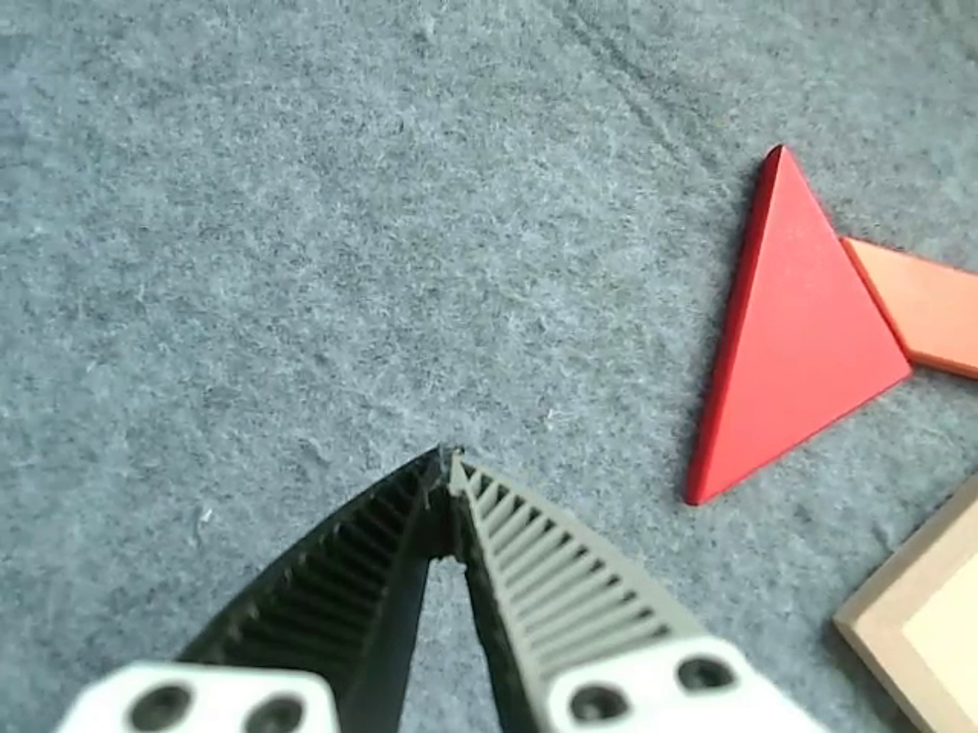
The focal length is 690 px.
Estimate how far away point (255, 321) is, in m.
0.166
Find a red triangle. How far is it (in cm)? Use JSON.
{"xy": [810, 350], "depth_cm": 17.2}
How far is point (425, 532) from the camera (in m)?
0.116
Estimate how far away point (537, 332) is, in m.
0.174
